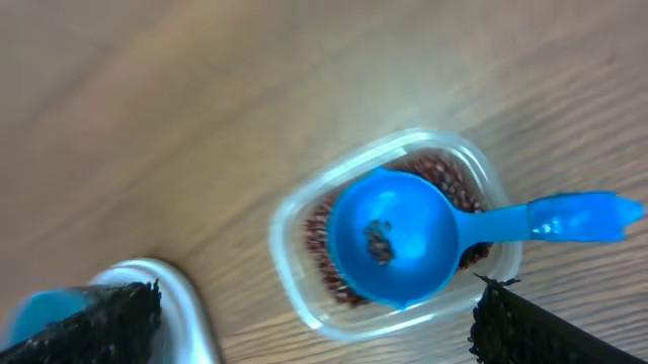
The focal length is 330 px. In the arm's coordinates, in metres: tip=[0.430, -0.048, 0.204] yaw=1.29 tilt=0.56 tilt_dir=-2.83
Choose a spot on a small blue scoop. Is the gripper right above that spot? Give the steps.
Small blue scoop: pixel (392, 198)
Going straight down, the gripper lands at: (394, 230)
Gap right in the picture ~ -0.001 m
Gap up in the picture ~ 0.026 m
Picture right, in the arm's axes = (cos(yaw), sin(yaw)) = (cos(1.29), sin(1.29)) = (0.277, 0.961)
Picture up, in the arm's axes = (-sin(yaw), cos(yaw)) = (-0.961, 0.277)
Move = gap right * picture right + gap up * picture up = -0.001 * (0.277, 0.961) + 0.026 * (-0.961, 0.277) = (-0.025, 0.006) m
Target = tip + move = (0.430, -0.048) + (-0.025, 0.006) = (0.405, -0.042) m
Length of the move = sqrt((-0.025)**2 + 0.006**2) = 0.026 m
Lined up (within 0.02 m)? 0.026 >= 0.02, so no
